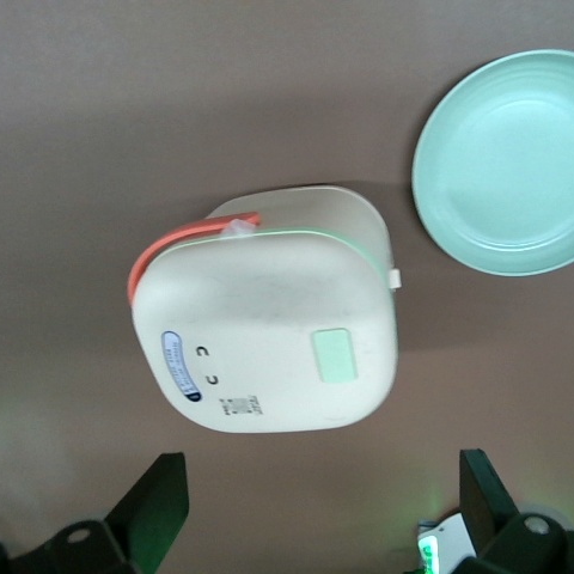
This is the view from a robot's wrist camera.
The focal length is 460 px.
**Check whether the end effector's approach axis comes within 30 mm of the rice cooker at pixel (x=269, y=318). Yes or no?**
no

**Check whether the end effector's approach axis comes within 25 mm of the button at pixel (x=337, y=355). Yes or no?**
yes

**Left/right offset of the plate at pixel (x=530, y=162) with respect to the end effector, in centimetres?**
right: 16.6

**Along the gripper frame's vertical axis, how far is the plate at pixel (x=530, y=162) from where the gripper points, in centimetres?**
up: 13.3

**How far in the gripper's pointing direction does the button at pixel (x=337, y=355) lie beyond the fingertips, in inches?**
6.4

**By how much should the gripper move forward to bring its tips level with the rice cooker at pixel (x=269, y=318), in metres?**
0.158

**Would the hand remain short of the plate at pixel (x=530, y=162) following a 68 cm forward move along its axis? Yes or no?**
no

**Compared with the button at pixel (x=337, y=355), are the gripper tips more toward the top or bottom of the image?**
bottom

